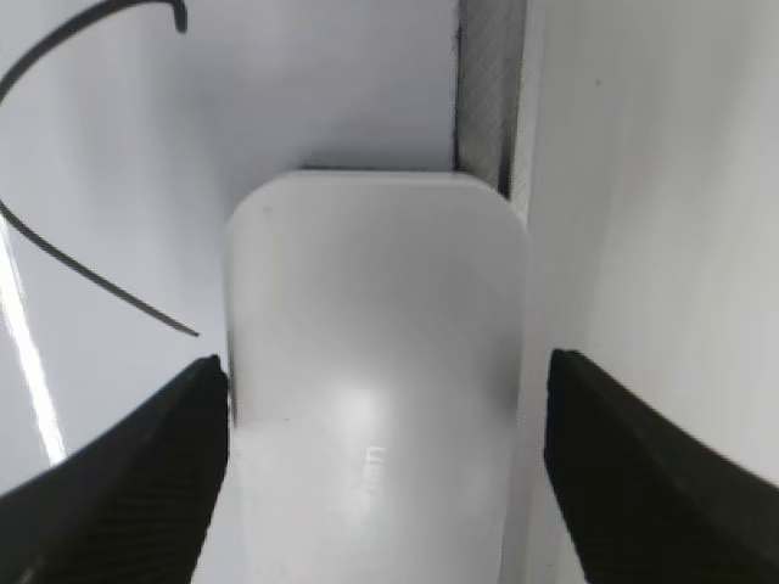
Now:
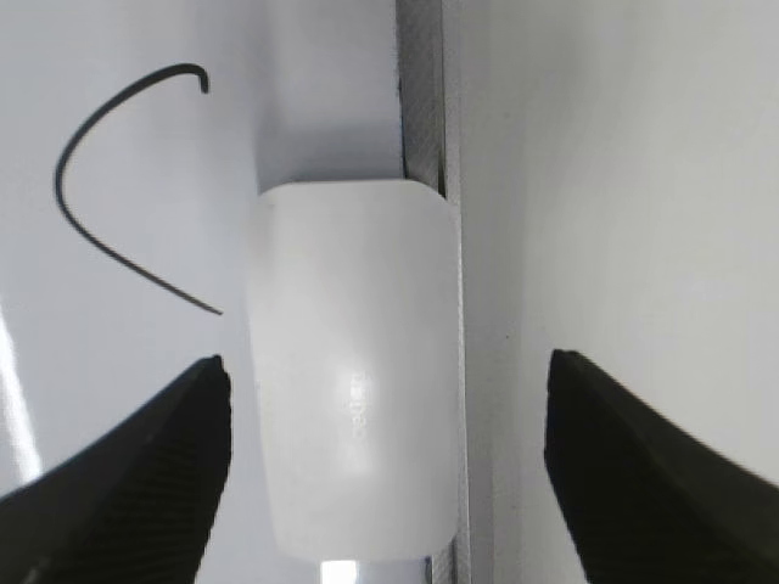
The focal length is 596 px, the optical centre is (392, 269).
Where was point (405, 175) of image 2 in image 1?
[455, 164]
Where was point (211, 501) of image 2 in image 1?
on the gripper
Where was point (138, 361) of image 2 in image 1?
[91, 382]
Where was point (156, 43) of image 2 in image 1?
out of view
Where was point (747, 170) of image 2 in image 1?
out of view
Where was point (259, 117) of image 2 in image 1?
[255, 70]
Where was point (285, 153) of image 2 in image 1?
[289, 124]
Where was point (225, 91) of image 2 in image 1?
[206, 30]
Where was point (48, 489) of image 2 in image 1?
on the gripper
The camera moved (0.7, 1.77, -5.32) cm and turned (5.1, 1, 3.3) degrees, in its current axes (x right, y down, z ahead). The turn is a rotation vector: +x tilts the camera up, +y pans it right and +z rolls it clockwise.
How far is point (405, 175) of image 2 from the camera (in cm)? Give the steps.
Same point in image 1: (455, 164)
Lens distortion: small
Corrected for the turn = (455, 164) rotated by (-5.1, -1, -3.3) degrees = (439, 215)
Disparity in y = 215 - 175 = 40 px
Pixels from centre = 215 - 269 = -54 px
Depth = (focal length * move down - pixels from centre * move ahead) / disparity = (596 * 1.77 - (-54) * (-5.32)) / 40 = (1054.92 - 287.28) / 40 = 767.64 / 40 = 19.2 cm
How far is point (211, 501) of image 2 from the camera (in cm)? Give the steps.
Same point in image 1: it moves with the camera, so can't triangulate
Depth ≈ 10.9 cm
